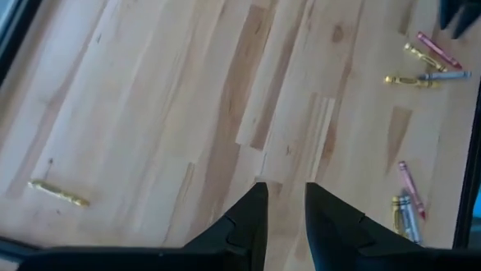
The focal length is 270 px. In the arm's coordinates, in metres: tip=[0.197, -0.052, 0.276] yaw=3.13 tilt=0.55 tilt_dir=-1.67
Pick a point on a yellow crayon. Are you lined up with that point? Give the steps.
Yellow crayon: at (37, 184)
Spot straight below the gripper: (261, 200)
Gap right in the picture ≈ -0.321 m
Gap up in the picture ≈ 0.023 m
Picture right, in the arm's axes = (cos(yaw), sin(yaw)) = (cos(3.13), sin(3.13)) = (-1.000, 0.012)
Picture up, in the arm's axes = (-sin(yaw), cos(yaw)) = (-0.012, -1.000)
Move = gap right * picture right + gap up * picture up = -0.321 * (-1.000, 0.012) + 0.023 * (-0.012, -1.000) = (0.321, -0.027) m
Target = tip + move = (0.197, -0.052) + (0.321, -0.027) = (0.518, -0.079) m
Length of the move = sqrt(0.321^2 + (-0.027)^2) = 0.322 m
Lined up (within 0.02 m)? 0.322 >= 0.02, so no
